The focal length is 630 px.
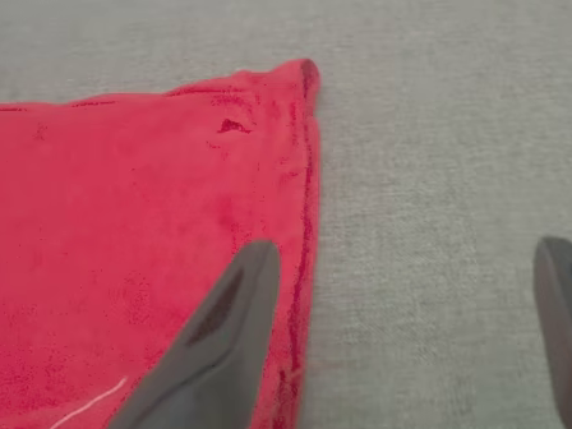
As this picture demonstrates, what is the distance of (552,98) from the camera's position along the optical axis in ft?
0.781

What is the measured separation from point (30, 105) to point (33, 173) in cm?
3.8

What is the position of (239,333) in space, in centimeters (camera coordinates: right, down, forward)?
(-0.6, 1.6, 9.0)

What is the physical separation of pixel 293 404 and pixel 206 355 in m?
0.101

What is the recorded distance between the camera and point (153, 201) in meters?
0.225

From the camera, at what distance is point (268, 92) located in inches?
9.56

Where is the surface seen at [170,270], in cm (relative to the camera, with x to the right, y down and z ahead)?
(-3.4, 1.7, 20.6)

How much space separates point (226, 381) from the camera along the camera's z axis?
0.285ft

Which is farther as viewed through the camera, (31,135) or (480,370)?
(31,135)

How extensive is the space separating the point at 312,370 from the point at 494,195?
0.286 ft

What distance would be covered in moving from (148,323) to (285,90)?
0.099m

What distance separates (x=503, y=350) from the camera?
184 millimetres

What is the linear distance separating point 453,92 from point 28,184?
163 mm

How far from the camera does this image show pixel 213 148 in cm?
23.3

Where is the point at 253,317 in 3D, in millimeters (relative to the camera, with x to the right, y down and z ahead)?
(-4, 15, 95)

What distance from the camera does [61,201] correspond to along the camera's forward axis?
0.762 ft

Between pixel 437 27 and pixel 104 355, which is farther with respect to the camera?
pixel 437 27

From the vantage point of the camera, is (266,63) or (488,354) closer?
(488,354)

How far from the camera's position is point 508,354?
0.183m

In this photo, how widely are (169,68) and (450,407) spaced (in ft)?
0.620

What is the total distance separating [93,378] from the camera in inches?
7.40
